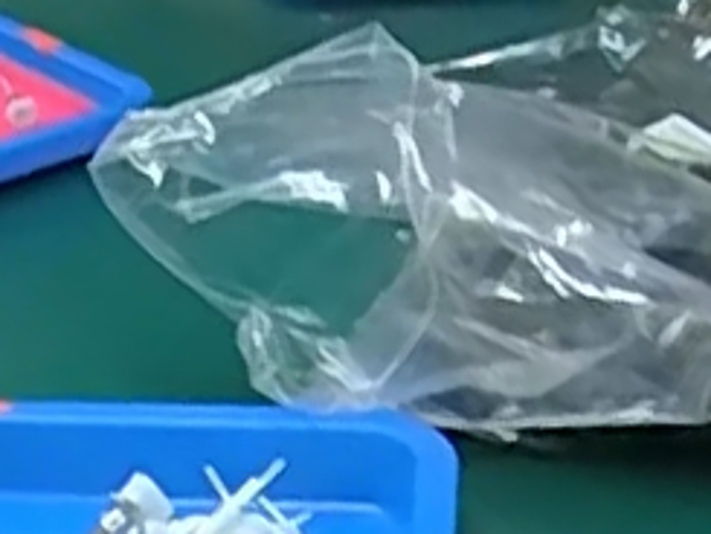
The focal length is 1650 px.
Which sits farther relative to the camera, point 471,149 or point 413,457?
point 471,149

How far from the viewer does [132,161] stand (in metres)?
0.679

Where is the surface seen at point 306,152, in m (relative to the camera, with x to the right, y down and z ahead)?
(-0.020, -0.047, 0.678)

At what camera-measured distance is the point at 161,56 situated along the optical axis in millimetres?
1234

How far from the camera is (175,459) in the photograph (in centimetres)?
64.9

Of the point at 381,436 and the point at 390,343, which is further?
the point at 381,436

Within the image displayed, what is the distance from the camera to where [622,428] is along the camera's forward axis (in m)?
0.642

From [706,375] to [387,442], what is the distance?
0.393 ft

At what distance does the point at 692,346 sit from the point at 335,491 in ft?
0.472

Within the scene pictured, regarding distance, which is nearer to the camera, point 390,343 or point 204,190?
point 390,343

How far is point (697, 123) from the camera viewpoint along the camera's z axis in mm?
956

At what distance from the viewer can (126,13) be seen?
50.63 inches

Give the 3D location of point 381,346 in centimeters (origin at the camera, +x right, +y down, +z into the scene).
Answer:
(0.9, 2.8, 57.5)

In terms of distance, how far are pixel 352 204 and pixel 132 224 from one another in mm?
101

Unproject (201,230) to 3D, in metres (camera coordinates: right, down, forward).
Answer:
(-0.065, -0.015, 0.691)

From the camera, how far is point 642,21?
1.050 m

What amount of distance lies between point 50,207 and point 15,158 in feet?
0.135

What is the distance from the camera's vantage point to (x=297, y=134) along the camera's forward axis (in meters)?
0.674

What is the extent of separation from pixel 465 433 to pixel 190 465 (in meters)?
0.111

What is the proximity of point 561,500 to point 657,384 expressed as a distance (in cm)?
6.8

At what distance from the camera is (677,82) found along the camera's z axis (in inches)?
39.28
